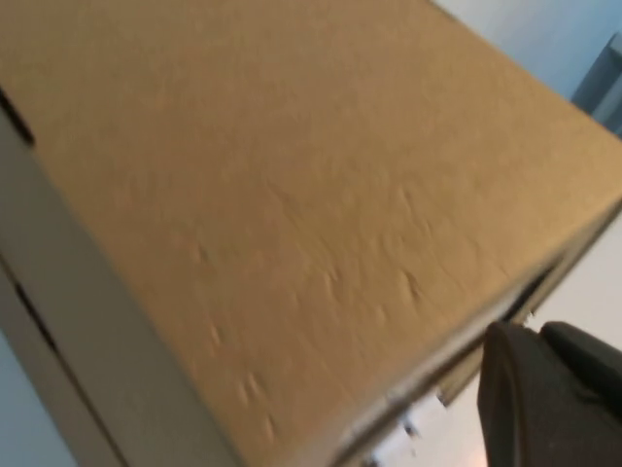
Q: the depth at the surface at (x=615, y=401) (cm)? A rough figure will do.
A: The surface at (x=615, y=401) sits about 8 cm away.
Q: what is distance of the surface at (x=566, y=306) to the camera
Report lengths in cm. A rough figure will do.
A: About 60 cm.
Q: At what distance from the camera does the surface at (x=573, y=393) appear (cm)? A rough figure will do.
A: Approximately 8 cm.
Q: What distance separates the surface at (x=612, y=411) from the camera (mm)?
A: The depth is 82 mm.
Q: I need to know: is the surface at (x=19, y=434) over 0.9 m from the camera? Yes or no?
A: no
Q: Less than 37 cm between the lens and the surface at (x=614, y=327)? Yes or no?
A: no
